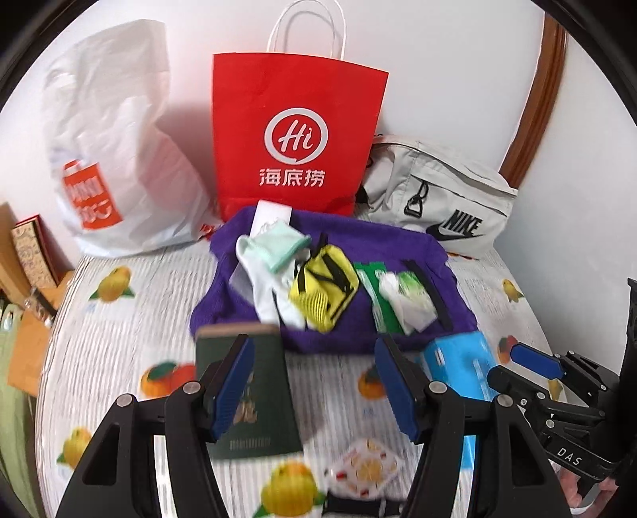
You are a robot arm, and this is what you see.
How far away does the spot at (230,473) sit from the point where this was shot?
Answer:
approx. 167 millimetres
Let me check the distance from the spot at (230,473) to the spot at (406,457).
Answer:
approx. 183 millimetres
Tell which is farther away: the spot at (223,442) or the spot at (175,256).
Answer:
the spot at (175,256)
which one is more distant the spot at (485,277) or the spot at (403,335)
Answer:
the spot at (485,277)
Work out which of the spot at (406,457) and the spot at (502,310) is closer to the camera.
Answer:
the spot at (406,457)
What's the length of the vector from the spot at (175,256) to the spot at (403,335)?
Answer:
approx. 330 millimetres
